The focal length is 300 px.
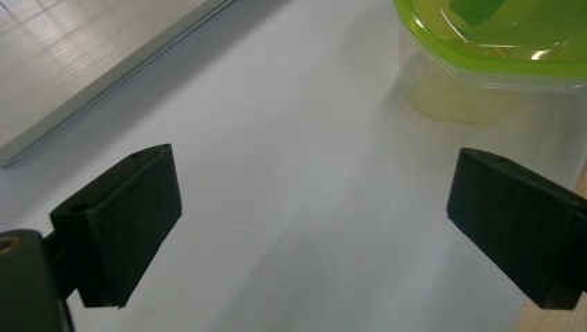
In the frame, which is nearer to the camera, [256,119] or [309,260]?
[309,260]

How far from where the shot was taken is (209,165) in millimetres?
177

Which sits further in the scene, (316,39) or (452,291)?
(316,39)

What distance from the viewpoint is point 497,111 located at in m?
0.181

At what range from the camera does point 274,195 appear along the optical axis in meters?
0.163

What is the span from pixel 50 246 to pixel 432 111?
0.190 m

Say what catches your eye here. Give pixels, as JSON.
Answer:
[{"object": "container", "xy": [486, 42]}]

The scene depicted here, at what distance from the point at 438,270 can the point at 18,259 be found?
0.479 ft

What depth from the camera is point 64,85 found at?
20.4 centimetres

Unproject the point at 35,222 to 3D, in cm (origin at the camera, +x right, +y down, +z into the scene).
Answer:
(-14.5, 3.1, 16.7)

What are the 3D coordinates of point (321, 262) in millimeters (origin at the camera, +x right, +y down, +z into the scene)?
(13, 46, 143)

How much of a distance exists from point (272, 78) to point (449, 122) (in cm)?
11.8

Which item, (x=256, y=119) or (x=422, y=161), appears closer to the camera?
(x=422, y=161)

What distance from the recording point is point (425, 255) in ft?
0.463

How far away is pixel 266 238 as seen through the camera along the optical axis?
0.496ft

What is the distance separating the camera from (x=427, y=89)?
193 mm

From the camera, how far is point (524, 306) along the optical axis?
12.7 centimetres

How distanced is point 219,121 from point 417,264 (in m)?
0.140
